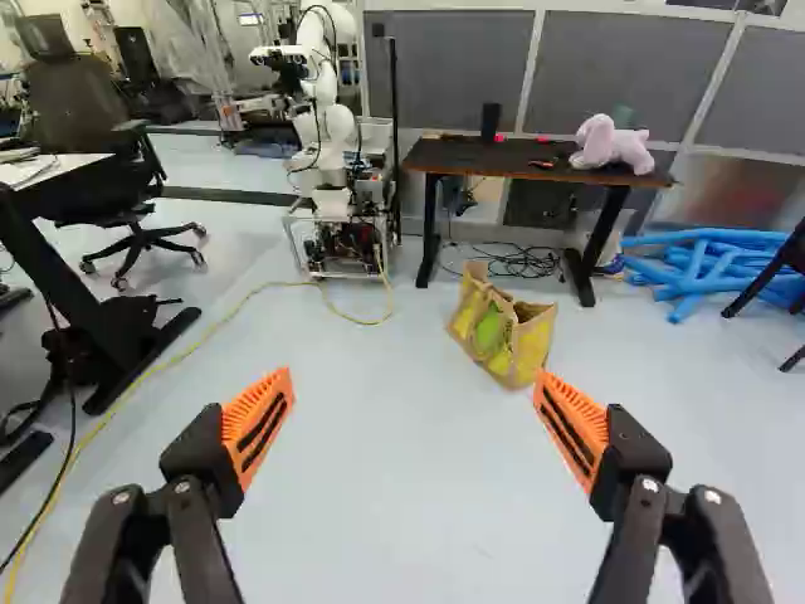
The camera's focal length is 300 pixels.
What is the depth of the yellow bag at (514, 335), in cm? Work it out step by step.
Physical size ≈ 42.9 cm
Edges: (459, 302), (546, 355)
Size in pixels = √((546 − 459)² + (355 − 302)²) = 102 px
Distance = focal length × physical size / size in pixels = 300 × 42.9 / 102 = 126.2 cm
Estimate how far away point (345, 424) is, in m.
1.079
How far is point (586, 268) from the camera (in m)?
1.616
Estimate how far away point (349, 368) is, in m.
1.271
